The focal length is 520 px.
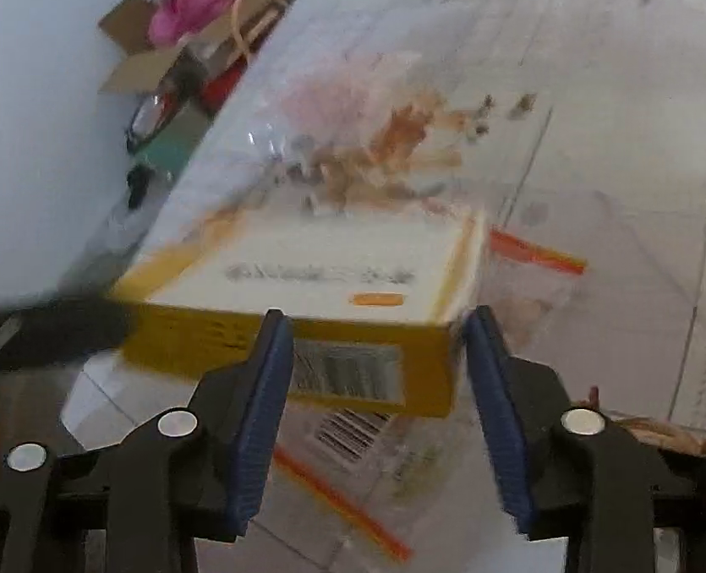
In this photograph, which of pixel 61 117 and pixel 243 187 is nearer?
pixel 243 187

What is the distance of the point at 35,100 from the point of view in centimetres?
120.9

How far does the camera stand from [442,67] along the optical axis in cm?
35.6

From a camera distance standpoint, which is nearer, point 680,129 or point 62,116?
point 680,129

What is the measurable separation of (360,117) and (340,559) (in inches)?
11.52

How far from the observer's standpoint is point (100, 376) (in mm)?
344

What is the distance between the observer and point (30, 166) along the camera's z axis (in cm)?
126.8

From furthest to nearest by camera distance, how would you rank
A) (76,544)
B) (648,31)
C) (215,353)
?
(648,31) → (215,353) → (76,544)

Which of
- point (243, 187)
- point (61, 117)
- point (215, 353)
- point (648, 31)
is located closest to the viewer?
point (215, 353)

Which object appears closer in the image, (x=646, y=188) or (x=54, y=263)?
(x=646, y=188)

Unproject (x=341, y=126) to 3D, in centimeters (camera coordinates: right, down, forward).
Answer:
(-0.9, -11.8, 37.1)

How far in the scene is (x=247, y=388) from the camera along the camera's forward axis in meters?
0.101

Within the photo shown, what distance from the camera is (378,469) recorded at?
0.220 m

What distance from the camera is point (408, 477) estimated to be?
0.212 m

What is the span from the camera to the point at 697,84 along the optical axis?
0.238 m

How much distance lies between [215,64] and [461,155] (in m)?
0.996

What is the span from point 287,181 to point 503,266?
18.0 centimetres

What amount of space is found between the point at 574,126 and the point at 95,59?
1.449m

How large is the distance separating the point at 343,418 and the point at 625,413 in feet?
0.412

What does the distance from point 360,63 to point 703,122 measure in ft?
0.924

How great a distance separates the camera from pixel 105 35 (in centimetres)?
126.4

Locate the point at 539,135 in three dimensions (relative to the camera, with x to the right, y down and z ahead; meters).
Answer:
(0.108, -0.085, 0.278)

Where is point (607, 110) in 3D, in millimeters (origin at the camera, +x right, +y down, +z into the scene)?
(148, -99, 263)
